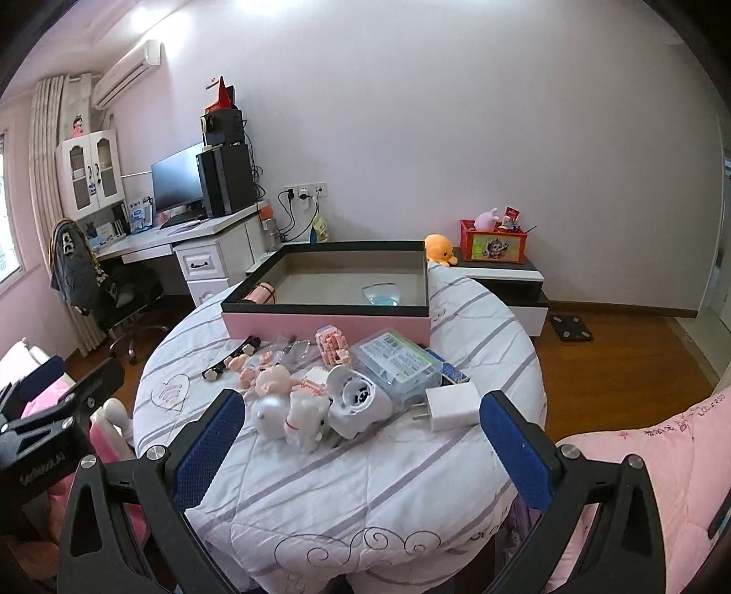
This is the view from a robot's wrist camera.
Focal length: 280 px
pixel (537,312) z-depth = 119.9 cm.
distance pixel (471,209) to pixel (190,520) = 161.4 cm.
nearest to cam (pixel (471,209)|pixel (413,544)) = Pixel (413,544).
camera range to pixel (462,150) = 122.2 cm.
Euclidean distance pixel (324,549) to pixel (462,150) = 157.9 cm.
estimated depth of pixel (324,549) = 15.2 cm.
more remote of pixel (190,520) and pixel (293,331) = Pixel (293,331).
